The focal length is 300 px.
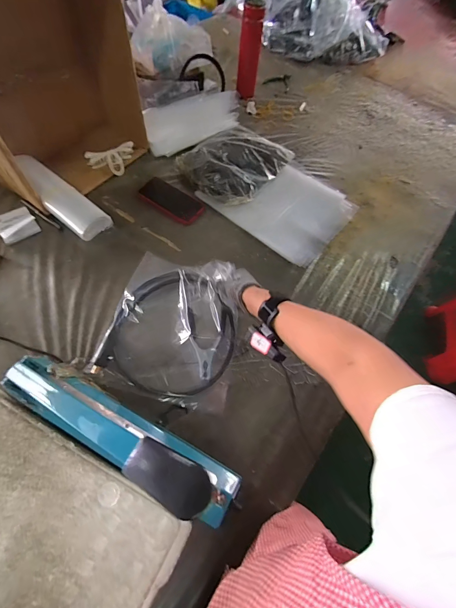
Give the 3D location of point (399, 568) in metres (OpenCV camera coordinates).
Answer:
(0.102, 0.157, 0.179)

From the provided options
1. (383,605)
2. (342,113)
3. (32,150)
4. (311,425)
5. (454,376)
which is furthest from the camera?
(454,376)

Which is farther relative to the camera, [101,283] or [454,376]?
[454,376]

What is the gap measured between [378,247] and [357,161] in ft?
1.065

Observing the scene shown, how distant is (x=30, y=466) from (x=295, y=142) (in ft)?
3.384

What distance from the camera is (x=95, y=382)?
0.530m

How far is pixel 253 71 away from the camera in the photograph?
97.7 centimetres

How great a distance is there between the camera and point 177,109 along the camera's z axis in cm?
91.0

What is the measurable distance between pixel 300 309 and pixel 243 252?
0.337m

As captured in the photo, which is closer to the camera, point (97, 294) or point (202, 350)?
point (202, 350)

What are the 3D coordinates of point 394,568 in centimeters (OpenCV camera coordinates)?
(10.0, 15.9, 18.1)

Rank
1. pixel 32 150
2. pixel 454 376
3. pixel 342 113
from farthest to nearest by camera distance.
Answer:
pixel 454 376, pixel 342 113, pixel 32 150

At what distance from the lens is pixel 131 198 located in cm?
76.0

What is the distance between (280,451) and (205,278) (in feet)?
1.147

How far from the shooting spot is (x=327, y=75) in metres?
1.170

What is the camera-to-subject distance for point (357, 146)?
3.117 feet

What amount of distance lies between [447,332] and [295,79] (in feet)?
4.052

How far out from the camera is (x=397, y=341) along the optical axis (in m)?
1.432

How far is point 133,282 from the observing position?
633 mm

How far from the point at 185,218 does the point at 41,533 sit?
2.087 feet

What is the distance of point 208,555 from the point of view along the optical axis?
0.443 meters

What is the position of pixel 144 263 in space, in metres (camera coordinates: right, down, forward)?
(-0.182, -0.089, 0.658)

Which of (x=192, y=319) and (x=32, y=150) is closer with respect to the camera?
(x=192, y=319)
